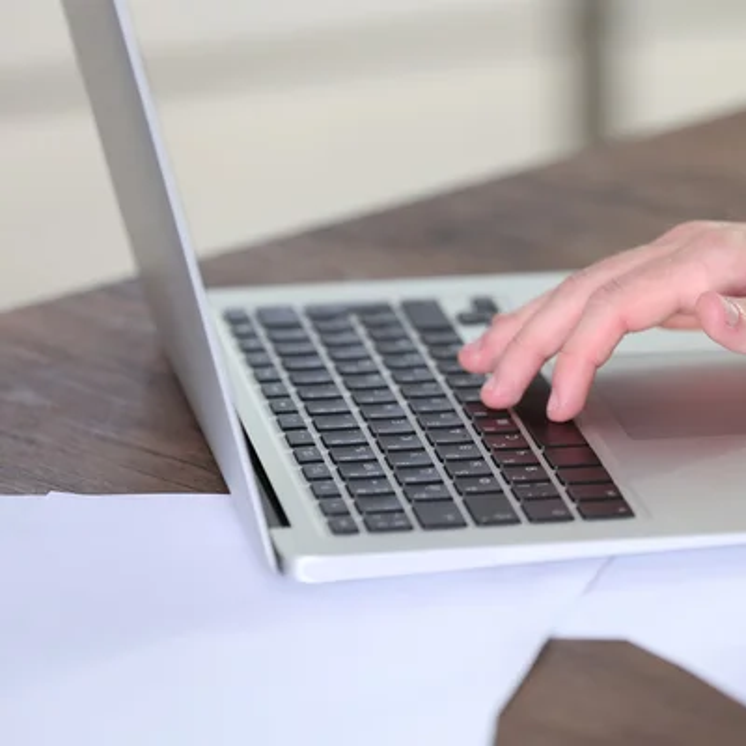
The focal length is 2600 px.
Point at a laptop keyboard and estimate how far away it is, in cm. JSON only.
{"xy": [411, 422], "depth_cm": 96.3}
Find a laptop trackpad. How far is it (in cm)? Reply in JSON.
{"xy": [709, 398], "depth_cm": 99.9}
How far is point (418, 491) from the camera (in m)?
0.91
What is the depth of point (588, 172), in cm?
128.2
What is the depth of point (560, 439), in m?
0.95
